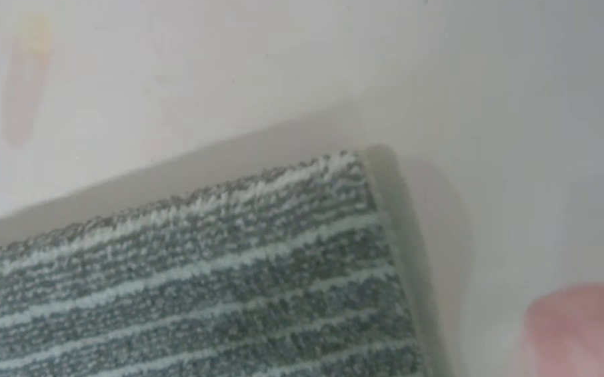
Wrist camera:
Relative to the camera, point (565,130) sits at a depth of 0.121 meters.
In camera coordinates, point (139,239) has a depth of 0.113 meters.
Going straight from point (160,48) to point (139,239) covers 0.047 meters.
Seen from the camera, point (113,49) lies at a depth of 0.114 meters.
